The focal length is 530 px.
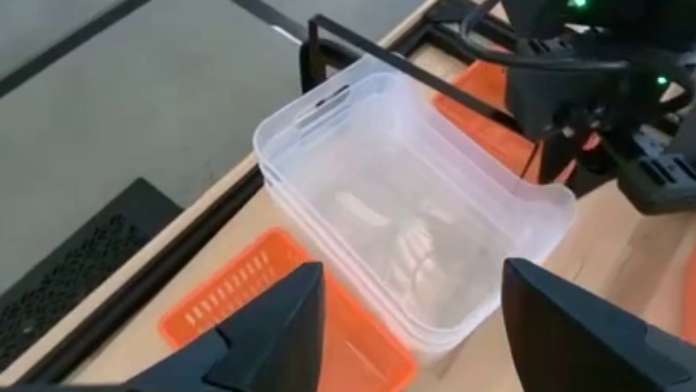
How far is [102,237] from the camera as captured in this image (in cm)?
82.5

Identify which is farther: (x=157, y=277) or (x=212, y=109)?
(x=212, y=109)

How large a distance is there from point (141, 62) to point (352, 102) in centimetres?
160.7

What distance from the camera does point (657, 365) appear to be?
62 mm

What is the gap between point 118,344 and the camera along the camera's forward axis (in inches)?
16.51

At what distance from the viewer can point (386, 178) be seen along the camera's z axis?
44.5 centimetres

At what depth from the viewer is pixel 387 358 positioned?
15.80 inches

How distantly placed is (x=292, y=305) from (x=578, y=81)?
0.994 feet

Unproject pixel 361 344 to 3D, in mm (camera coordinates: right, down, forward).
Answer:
(11, 117, 417)

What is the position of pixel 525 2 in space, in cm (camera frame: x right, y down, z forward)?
(10.3, -11.2, 30.0)

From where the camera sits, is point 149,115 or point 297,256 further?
point 149,115

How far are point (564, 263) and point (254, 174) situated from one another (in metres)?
0.32

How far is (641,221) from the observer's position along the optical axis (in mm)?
520

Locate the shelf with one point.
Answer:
[376, 46]

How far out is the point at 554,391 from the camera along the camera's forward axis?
0.08 meters

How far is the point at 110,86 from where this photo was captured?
1.75 meters

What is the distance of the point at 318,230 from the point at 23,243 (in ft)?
4.67

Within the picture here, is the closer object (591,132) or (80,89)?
(591,132)

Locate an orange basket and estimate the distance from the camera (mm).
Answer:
[360, 365], 416 mm
